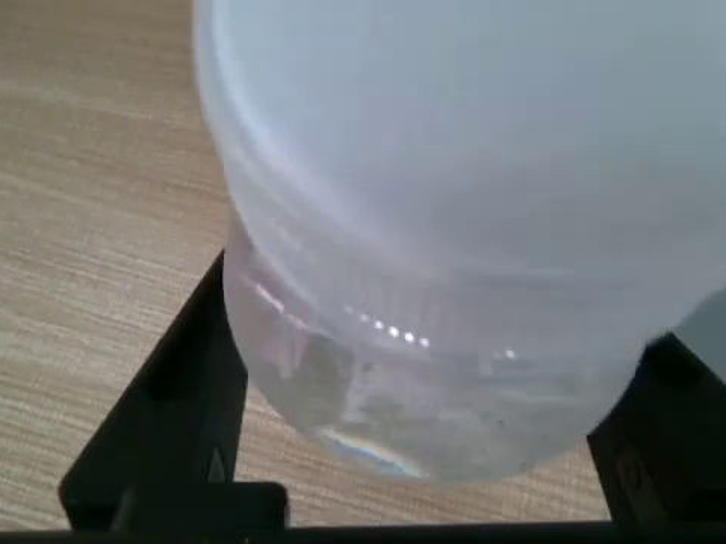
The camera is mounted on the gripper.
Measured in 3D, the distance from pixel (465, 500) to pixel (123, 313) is 176 mm.
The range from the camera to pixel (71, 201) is 262 mm.
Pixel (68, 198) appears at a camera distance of 263 mm.
